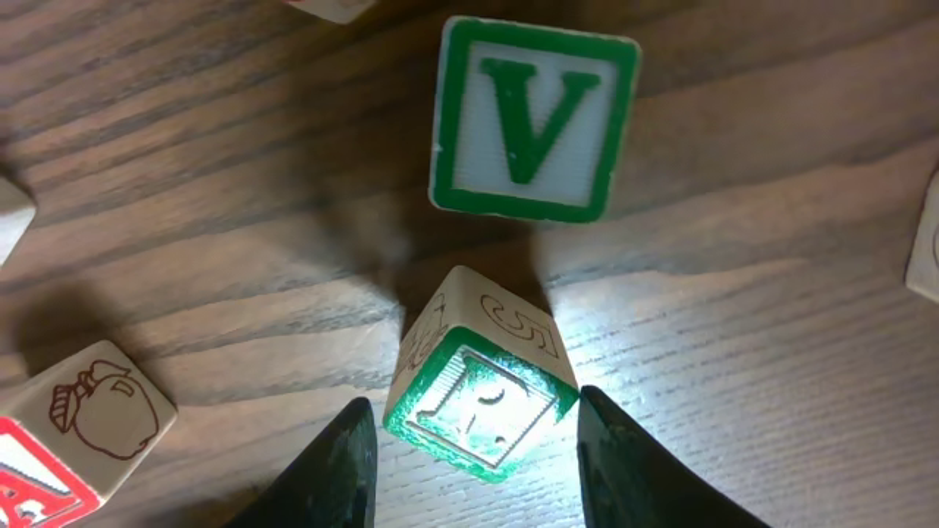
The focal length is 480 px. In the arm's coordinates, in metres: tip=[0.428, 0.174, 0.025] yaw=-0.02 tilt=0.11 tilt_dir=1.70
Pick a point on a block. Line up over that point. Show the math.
Block: at (536, 82)
Where the gripper would land: (463, 436)
Error right in the image ≈ 0.011 m
Error up in the image ≈ 0.066 m
Image right, in the arm's axes = (cos(yaw), sin(yaw)) = (cos(-0.02), sin(-0.02)) = (1.000, -0.020)
Image up, in the arm's axes = (-sin(yaw), cos(yaw)) = (0.020, 1.000)
Move = error right × image right + error up × image up = 0.011 × (1.000, -0.020) + 0.066 × (0.020, 1.000) = (0.012, 0.066) m
New position = tip + move = (0.428, 0.174) + (0.012, 0.066) = (0.440, 0.240) m
Length of the move = √(0.012² + 0.066²) = 0.067 m
Lined up to begin with (within 0.02 m)? 0.067 ≥ 0.02, so no
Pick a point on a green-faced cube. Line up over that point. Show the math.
Green-faced cube: at (484, 383)
Where the gripper would land: (463, 436)
Error right in the image ≈ 0.004 m
Error up in the image ≈ 0.013 m
Image right, in the arm's axes = (cos(yaw), sin(yaw)) = (cos(-0.02), sin(-0.02)) = (1.000, -0.020)
Image up, in the arm's axes = (-sin(yaw), cos(yaw)) = (0.020, 1.000)
Move = error right × image right + error up × image up = 0.004 × (1.000, -0.020) + 0.013 × (0.020, 1.000) = (0.004, 0.013) m
New position = tip + move = (0.428, 0.174) + (0.004, 0.013) = (0.432, 0.187) m
Length of the move = √(0.004² + 0.013²) = 0.014 m
Lined up to begin with (within 0.02 m)? 0.014 < 0.02, so yes
